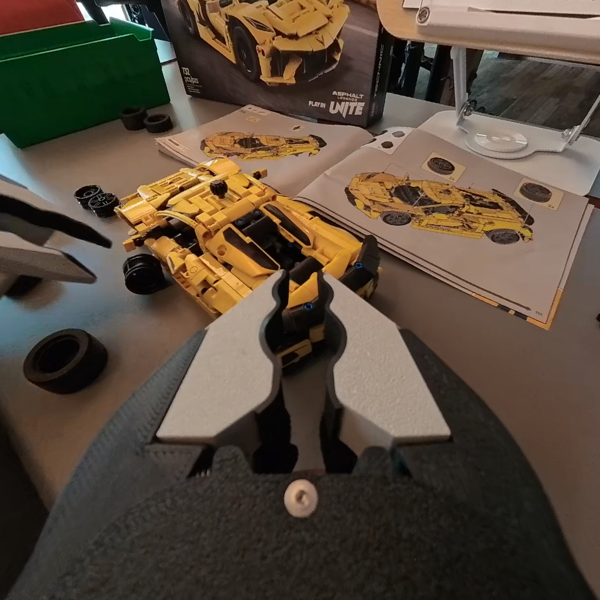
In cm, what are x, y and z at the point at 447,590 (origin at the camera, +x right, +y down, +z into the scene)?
(2.1, 4.1, 3.9)

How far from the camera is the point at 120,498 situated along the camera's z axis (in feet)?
0.17

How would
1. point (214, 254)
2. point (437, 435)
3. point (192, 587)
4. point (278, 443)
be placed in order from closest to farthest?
point (192, 587) → point (437, 435) → point (278, 443) → point (214, 254)

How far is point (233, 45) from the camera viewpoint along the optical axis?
0.46 metres

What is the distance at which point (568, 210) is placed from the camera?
0.29 m

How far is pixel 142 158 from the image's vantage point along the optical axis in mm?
427

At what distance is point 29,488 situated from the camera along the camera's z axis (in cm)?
16.6

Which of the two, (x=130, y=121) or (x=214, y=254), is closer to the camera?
(x=214, y=254)

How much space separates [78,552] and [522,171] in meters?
0.46

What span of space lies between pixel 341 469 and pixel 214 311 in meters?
0.14

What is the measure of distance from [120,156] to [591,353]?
59.0 cm

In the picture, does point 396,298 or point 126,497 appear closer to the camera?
point 126,497

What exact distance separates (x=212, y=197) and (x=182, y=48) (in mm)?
480

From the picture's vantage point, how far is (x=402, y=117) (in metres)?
0.46

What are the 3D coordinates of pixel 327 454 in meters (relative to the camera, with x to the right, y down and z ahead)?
(0.017, 0.094, 0.170)

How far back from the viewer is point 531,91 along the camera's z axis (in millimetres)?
2196

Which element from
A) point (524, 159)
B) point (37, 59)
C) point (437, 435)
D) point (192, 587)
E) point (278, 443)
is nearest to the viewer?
point (192, 587)

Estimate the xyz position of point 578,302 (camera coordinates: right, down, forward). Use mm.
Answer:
(225, 3, 222)

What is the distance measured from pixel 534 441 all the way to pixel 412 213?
0.22 meters

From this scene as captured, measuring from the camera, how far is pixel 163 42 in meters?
0.84

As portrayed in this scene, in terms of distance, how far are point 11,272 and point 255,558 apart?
0.24m

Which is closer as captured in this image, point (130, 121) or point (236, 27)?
point (236, 27)

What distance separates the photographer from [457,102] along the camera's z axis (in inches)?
15.26
